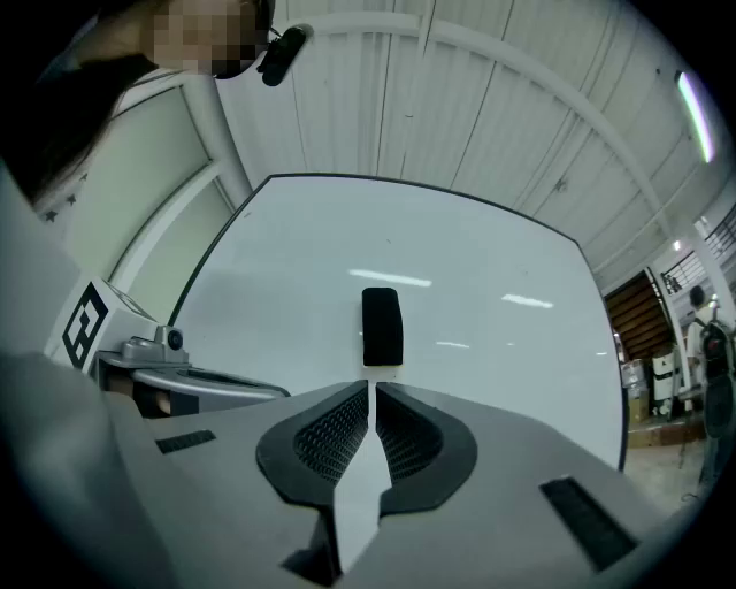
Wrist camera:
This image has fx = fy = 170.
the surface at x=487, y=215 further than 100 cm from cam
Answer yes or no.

no

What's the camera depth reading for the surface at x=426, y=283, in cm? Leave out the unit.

30.3

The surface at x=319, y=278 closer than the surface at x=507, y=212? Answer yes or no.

yes

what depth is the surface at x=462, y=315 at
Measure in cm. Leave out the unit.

27.1

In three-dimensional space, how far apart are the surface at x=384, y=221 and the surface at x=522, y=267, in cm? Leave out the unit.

34.3

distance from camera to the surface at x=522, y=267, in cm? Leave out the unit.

32.4

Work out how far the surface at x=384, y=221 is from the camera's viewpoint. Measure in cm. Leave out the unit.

38.8

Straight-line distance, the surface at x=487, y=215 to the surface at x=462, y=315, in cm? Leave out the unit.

34.0

